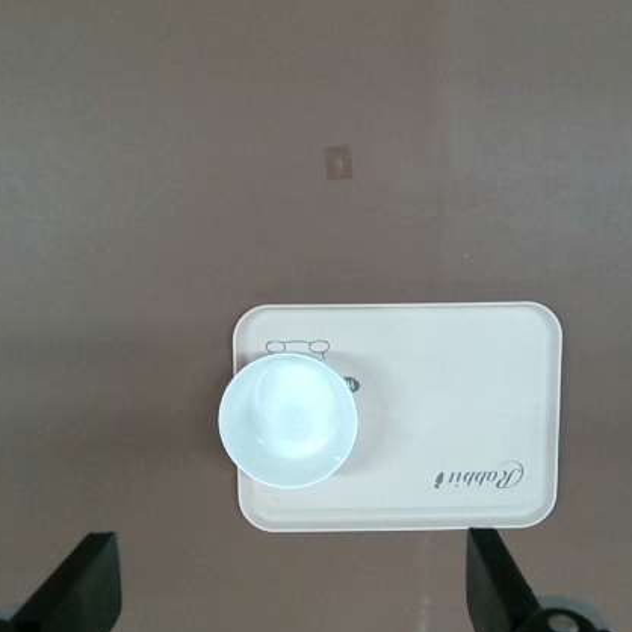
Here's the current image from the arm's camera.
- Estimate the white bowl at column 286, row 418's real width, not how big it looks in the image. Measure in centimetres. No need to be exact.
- 12 cm
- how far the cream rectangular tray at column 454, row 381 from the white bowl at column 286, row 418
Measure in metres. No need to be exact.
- 0.16 m
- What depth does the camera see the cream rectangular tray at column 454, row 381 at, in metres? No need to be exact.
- 0.56 m
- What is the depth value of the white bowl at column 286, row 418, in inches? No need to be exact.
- 21 in
